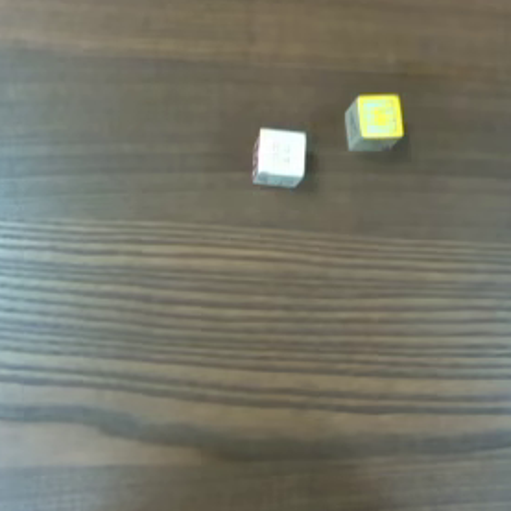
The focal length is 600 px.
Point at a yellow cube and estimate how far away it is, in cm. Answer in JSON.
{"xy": [373, 115], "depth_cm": 40.0}
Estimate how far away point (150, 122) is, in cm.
41.0
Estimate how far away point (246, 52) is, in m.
0.43
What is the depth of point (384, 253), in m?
0.41
